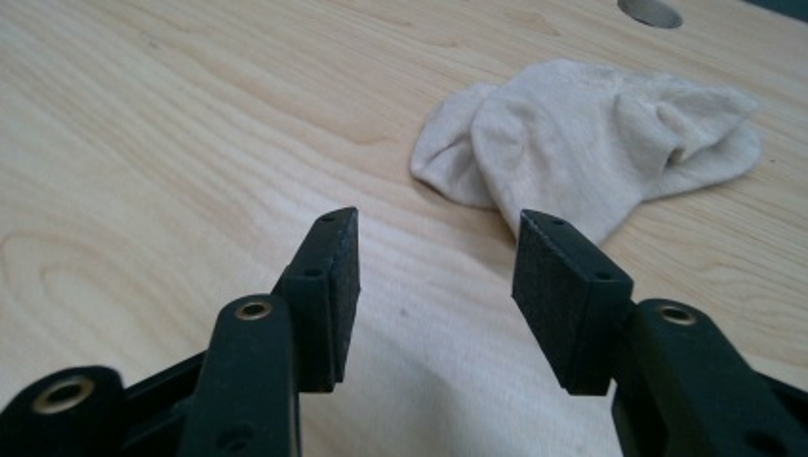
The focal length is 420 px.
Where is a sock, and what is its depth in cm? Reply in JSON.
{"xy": [589, 143], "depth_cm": 19.1}
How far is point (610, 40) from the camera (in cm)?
28.1
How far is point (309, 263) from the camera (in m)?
0.076
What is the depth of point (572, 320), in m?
0.075
